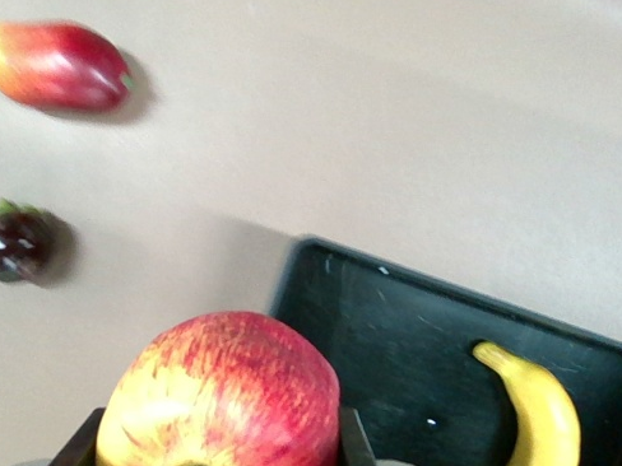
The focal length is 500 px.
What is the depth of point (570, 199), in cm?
38.3
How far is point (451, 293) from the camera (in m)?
0.393
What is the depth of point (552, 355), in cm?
39.5
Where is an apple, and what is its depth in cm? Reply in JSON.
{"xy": [217, 437], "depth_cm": 11.7}
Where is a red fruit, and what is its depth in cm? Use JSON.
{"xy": [47, 65], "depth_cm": 35.2}
